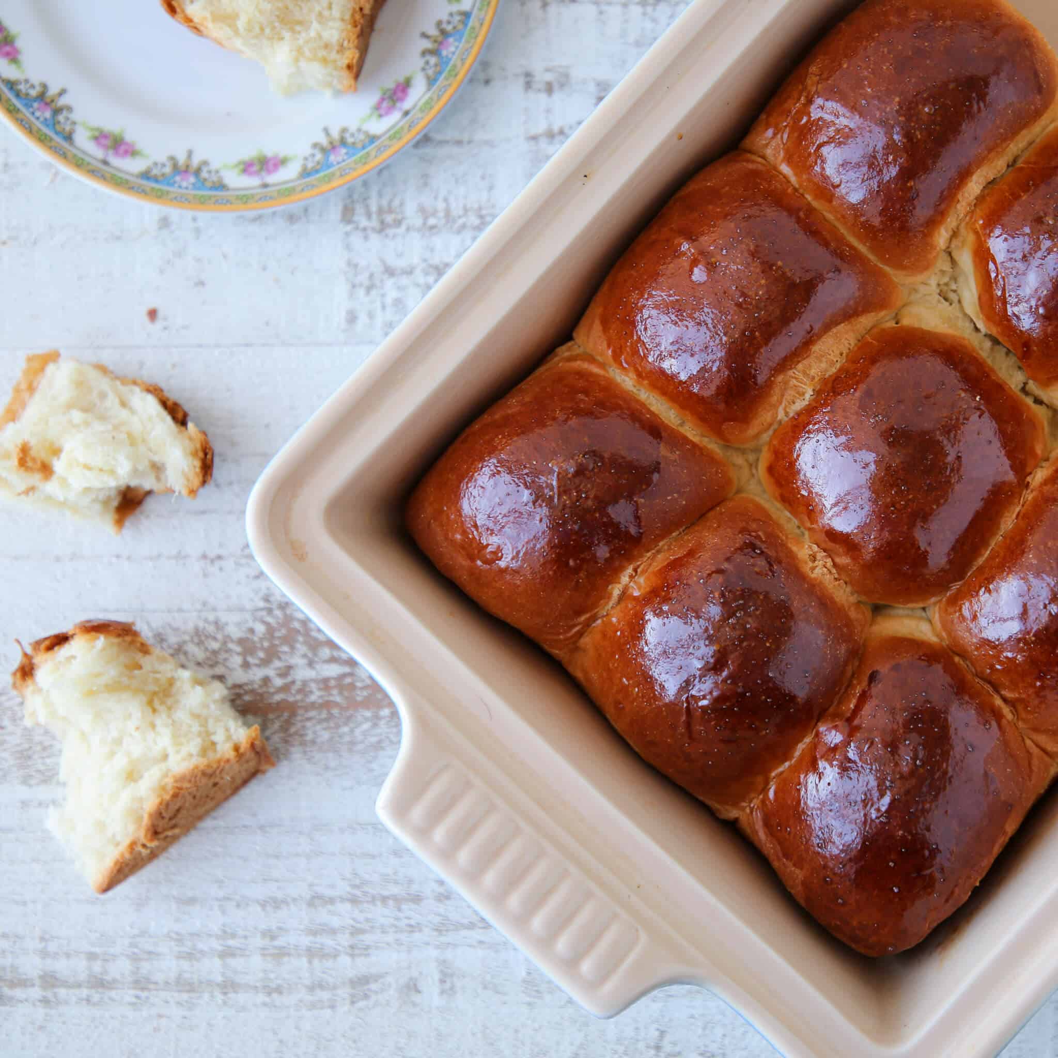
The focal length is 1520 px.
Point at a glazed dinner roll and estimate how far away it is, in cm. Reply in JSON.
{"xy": [899, 795], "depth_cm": 44.5}
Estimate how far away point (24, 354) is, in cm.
56.9
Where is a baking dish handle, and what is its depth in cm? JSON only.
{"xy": [519, 871], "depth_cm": 44.0}
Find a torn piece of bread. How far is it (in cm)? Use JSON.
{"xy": [133, 744], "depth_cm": 55.0}
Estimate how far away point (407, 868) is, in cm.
56.6
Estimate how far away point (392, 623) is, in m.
0.45
